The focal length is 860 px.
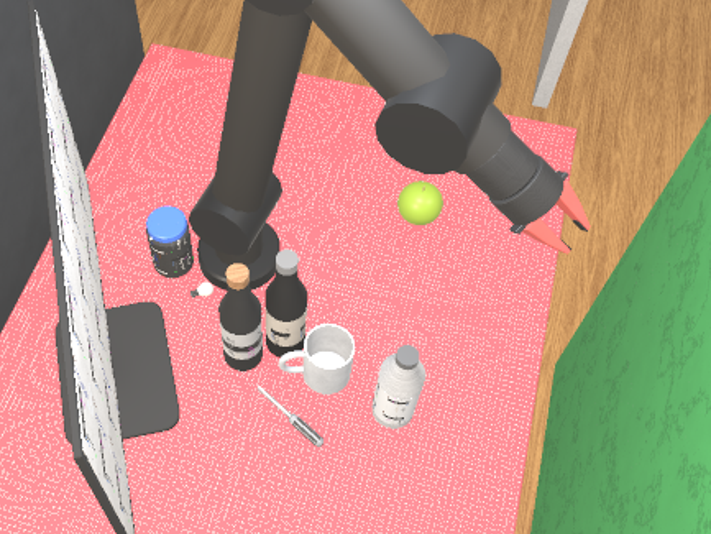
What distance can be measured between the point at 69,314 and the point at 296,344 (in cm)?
49.6

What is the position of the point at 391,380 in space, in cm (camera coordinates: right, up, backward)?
(4.6, -14.9, -115.6)

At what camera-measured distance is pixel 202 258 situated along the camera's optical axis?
135.1 centimetres

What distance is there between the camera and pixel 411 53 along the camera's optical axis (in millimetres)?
883

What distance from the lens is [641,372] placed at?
152.5cm

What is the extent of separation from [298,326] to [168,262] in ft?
0.80

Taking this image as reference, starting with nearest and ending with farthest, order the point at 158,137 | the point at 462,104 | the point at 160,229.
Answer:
the point at 462,104, the point at 160,229, the point at 158,137

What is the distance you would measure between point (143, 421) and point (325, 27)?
64.3cm

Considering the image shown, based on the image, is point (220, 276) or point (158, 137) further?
point (158, 137)

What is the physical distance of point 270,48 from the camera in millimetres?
932

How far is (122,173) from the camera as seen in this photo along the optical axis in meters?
1.48

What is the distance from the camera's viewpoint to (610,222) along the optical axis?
2566 millimetres

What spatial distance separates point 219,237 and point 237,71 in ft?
1.08

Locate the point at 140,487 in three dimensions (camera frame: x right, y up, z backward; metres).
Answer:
(-0.300, -0.309, -1.181)

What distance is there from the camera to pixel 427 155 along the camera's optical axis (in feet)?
3.06

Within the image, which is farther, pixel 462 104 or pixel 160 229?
pixel 160 229

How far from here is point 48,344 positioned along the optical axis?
1.29 m
